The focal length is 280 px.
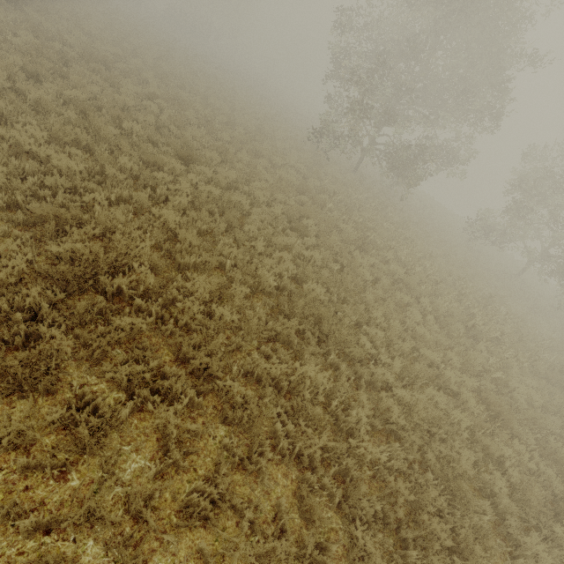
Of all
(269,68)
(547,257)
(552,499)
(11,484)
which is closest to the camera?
(11,484)

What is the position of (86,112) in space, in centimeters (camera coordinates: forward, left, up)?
(845, 585, 508)

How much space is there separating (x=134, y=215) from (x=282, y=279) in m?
3.87

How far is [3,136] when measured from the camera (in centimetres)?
588

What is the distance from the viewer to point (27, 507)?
8.98 feet

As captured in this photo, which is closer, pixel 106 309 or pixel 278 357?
pixel 106 309

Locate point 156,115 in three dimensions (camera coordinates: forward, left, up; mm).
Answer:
(10688, 4759, 6329)

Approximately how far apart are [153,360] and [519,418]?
9026mm

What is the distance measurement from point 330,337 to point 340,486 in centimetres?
287

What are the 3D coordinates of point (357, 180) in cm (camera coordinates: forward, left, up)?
(2038, -544, 735)

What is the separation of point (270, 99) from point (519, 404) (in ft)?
111

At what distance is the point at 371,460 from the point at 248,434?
7.59ft

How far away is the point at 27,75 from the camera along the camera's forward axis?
8.84 metres

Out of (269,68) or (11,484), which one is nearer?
(11,484)

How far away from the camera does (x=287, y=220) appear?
10578mm

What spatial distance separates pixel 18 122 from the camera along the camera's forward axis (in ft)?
22.7

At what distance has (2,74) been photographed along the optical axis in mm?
7727

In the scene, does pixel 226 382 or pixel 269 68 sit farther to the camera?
pixel 269 68

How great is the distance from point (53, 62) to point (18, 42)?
100 centimetres

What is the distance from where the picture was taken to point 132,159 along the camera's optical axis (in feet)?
26.2

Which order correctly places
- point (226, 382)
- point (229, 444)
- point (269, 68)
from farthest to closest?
point (269, 68)
point (226, 382)
point (229, 444)

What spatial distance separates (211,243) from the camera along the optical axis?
288 inches

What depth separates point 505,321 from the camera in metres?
11.8
